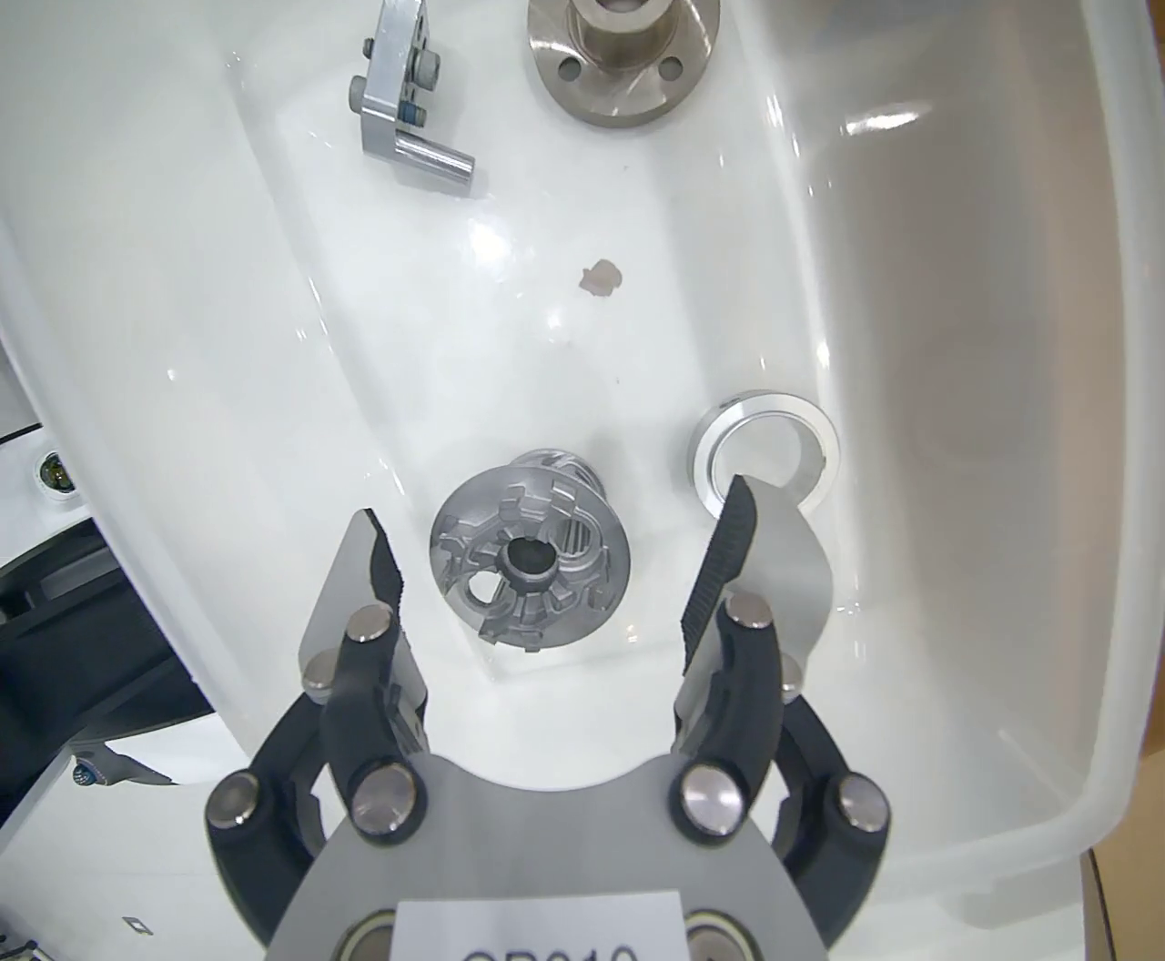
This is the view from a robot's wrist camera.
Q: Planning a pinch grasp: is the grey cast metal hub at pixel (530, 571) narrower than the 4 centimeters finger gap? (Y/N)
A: N.
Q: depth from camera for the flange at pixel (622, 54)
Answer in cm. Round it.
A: 12 centimeters.
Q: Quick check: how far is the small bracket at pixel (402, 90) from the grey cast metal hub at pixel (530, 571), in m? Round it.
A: 0.15 meters.
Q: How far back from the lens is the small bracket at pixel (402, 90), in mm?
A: 123 millimeters.
